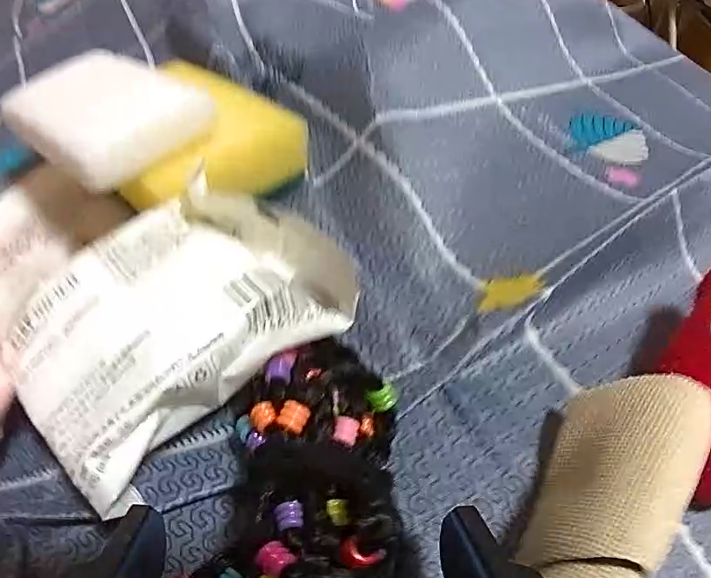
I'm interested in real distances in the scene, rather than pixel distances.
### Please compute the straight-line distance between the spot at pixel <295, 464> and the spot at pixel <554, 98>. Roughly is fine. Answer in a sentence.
The 3D distance between the spot at pixel <295, 464> and the spot at pixel <554, 98> comes to 28 cm.

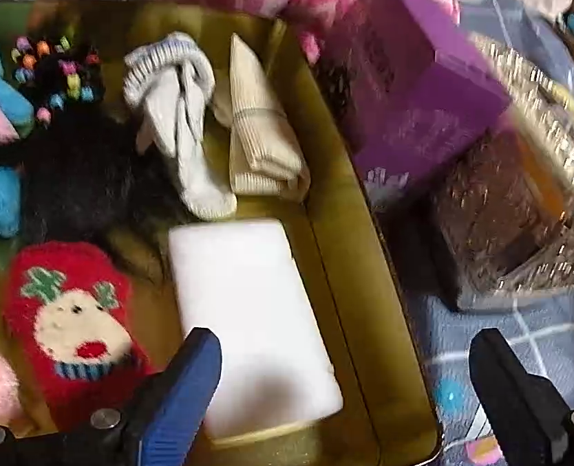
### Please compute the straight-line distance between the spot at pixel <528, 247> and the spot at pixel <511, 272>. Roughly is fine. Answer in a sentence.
The 3D distance between the spot at pixel <528, 247> and the spot at pixel <511, 272> comes to 2 cm.

